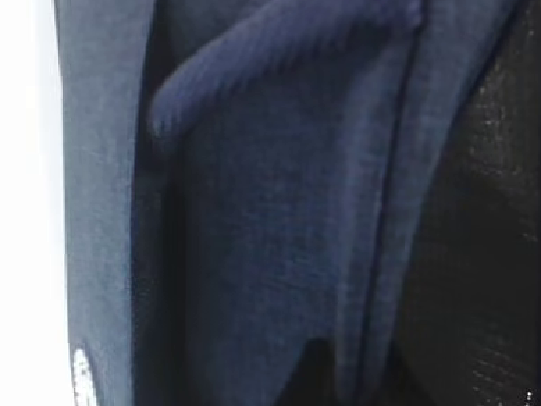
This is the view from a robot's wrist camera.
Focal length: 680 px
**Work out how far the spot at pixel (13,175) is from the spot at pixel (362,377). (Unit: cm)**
24.8 cm.

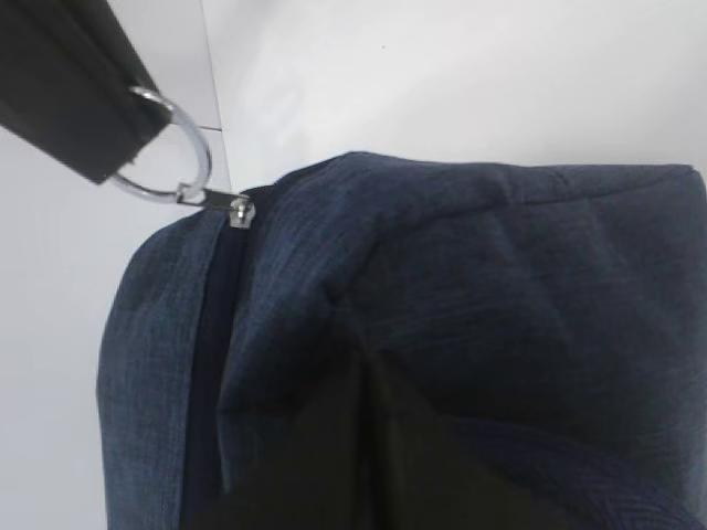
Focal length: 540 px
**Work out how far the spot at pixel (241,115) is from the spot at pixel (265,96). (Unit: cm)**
4.5 cm.

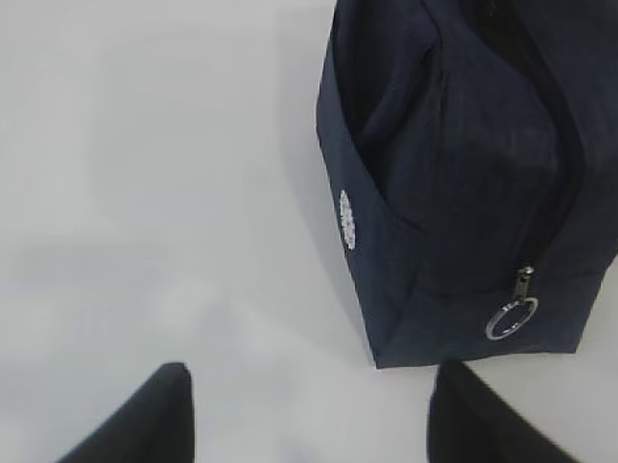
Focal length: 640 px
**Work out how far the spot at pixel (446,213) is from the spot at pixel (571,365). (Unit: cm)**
16.2 cm.

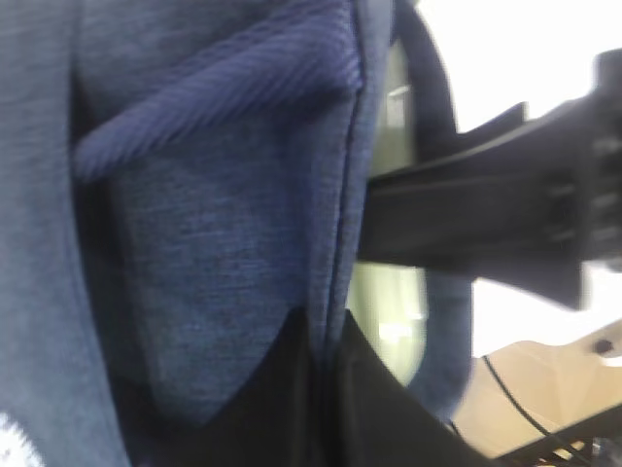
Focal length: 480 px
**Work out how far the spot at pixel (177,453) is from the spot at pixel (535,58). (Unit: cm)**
42.3 cm.

